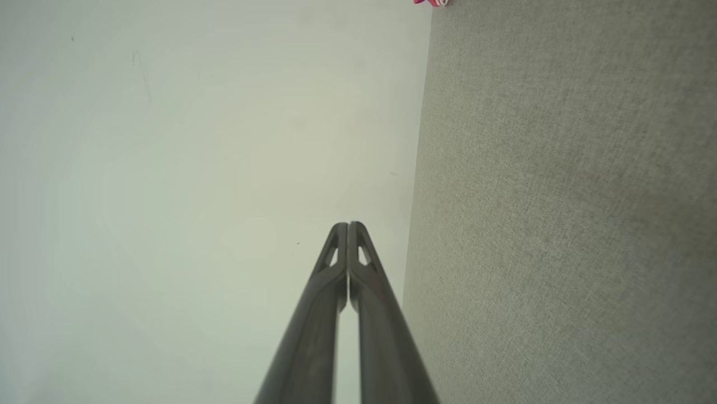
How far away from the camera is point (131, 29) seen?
375 mm

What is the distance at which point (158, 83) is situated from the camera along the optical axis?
0.437 m
